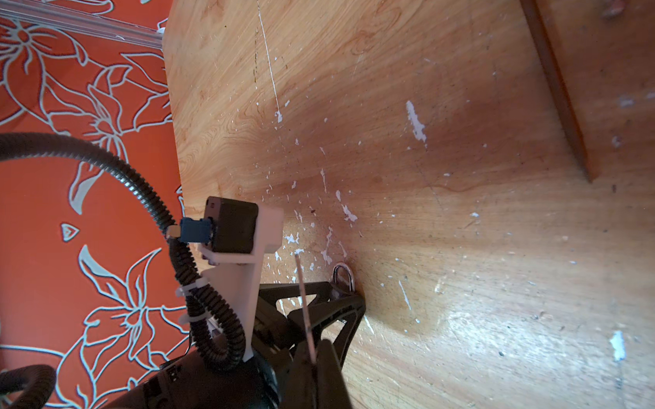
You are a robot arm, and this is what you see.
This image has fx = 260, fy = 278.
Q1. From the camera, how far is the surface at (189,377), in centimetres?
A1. roughly 15.3 cm

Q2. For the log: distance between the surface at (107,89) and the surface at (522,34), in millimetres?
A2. roughly 896 mm

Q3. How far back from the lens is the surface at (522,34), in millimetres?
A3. roughly 131 mm

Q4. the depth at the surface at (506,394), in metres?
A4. roughly 0.155 m

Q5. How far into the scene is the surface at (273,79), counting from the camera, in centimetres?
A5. roughly 30.3 cm

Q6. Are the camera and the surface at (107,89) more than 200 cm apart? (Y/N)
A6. N

